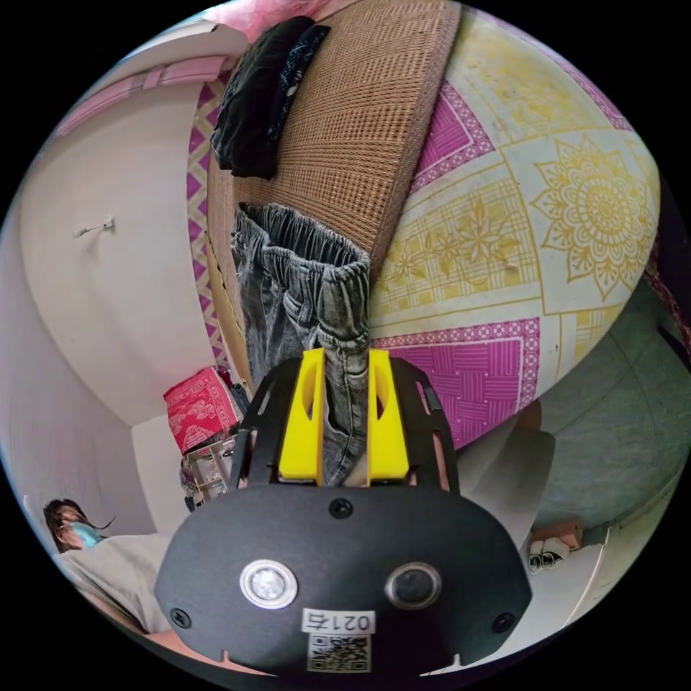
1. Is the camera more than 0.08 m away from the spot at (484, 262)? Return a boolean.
true
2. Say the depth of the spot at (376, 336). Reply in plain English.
Close to 0.208 m.
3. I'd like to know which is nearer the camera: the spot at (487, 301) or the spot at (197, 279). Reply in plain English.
The spot at (487, 301) is the nearer one.
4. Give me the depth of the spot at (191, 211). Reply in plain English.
1.222 m, roughly.
